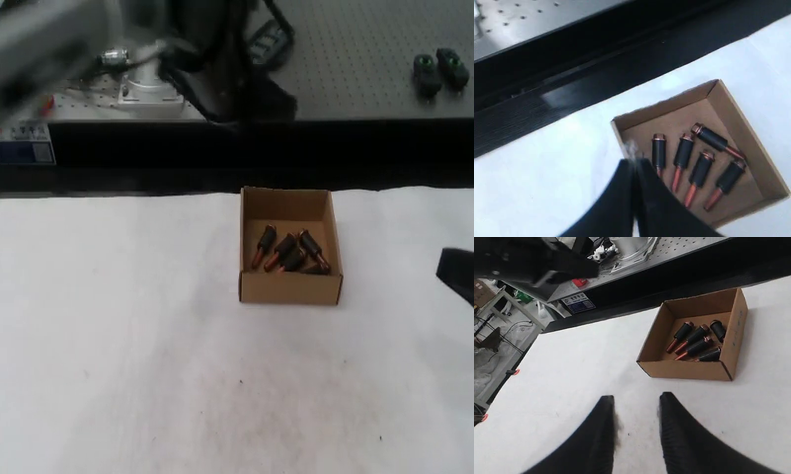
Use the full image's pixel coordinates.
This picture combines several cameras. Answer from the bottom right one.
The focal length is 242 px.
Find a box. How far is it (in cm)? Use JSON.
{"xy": [724, 371], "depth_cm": 33.3}
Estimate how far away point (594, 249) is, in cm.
93.3
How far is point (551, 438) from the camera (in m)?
0.491
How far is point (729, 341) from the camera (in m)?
0.345
